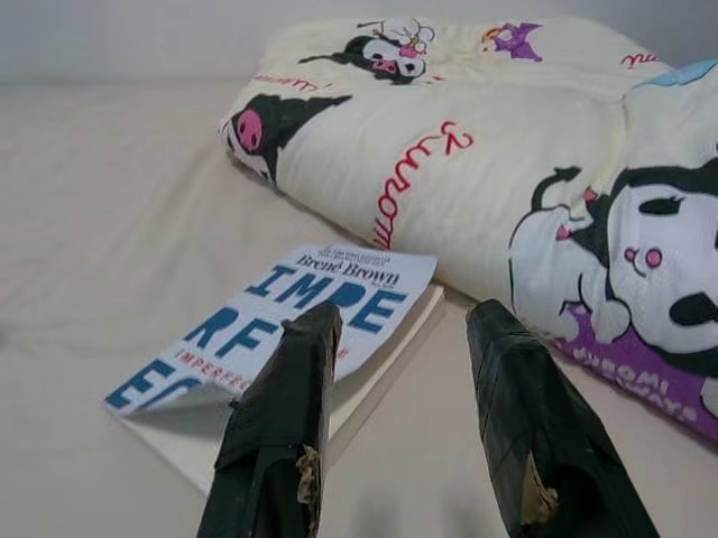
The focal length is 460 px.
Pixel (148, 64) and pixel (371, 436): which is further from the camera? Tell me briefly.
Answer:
For pixel (148, 64) versus pixel (371, 436), the deeper object is pixel (148, 64).
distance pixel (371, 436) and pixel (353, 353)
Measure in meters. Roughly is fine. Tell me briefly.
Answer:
The 3D distance between pixel (371, 436) and pixel (353, 353) comes to 0.05 m.
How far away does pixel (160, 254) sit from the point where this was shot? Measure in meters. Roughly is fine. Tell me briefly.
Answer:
The range from the camera to pixel (160, 254) is 0.42 m.
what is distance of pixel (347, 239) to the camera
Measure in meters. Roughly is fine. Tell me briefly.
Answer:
The distance between the lens and pixel (347, 239) is 0.41 m.
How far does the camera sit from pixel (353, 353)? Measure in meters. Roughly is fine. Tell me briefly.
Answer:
Pixel (353, 353) lies at roughly 0.27 m from the camera.
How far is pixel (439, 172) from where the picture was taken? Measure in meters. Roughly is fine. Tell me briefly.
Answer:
Judging by eye, pixel (439, 172) is 0.34 m from the camera.
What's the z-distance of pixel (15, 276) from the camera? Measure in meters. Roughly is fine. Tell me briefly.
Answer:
In camera coordinates, pixel (15, 276) has a depth of 0.41 m.
